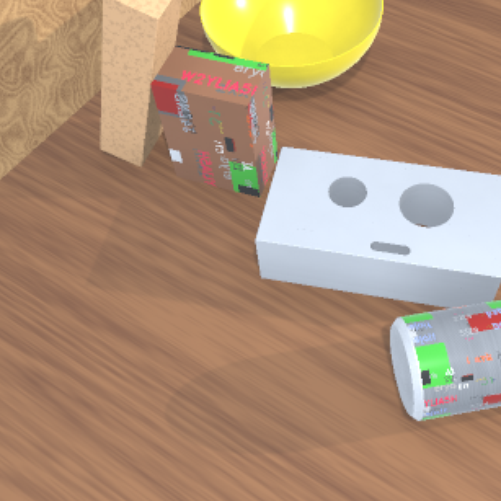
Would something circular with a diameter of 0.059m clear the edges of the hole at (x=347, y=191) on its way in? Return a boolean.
False
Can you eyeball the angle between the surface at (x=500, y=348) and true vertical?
72°.
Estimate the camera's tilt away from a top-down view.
33°.
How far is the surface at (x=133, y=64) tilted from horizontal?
90°.
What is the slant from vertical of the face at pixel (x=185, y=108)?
0°.
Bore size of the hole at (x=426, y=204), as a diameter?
0.039m.
